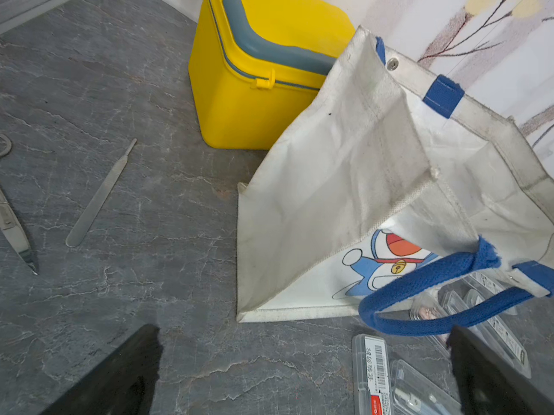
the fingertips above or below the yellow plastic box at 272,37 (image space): below
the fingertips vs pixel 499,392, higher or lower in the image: higher
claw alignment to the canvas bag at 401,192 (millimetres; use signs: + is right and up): [+53, +10]
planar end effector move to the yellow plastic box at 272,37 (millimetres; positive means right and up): [-31, +74]
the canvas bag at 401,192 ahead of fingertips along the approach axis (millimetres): 74
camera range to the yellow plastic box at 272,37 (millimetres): 286
